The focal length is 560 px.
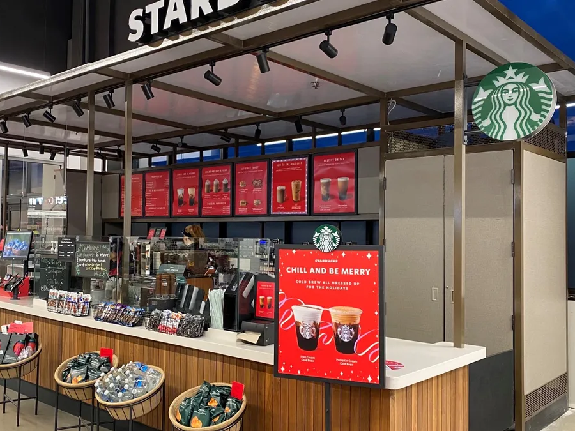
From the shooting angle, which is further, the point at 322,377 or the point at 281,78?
the point at 281,78

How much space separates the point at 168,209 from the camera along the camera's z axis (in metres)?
9.09

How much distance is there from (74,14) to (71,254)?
6113mm

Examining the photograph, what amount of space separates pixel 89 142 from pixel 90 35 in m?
2.12

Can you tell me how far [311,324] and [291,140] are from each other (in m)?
5.56

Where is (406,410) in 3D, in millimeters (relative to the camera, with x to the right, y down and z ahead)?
(679, 1113, 3237)

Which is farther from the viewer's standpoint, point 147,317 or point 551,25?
point 551,25

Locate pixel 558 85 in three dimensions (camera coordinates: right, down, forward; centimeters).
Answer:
(258, -124, 546)

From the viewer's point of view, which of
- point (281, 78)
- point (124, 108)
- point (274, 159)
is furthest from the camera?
point (274, 159)

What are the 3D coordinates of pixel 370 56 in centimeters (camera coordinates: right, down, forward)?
(68, -130, 463)

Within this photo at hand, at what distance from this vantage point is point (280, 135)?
8.29m

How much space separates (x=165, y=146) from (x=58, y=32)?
3.38 meters

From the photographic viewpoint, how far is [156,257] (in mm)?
4603

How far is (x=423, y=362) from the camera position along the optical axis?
348 centimetres

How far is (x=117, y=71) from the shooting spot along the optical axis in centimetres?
508

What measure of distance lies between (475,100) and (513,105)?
0.89 ft

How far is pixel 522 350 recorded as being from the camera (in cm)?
493

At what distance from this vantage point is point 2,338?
16.5ft

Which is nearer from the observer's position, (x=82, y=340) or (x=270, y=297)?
(x=270, y=297)

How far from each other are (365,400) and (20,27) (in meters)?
9.91

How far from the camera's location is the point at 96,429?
4862 mm

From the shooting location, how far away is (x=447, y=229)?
17.6ft

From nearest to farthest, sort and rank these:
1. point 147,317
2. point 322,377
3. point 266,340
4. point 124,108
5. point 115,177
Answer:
point 322,377 < point 266,340 < point 147,317 < point 124,108 < point 115,177
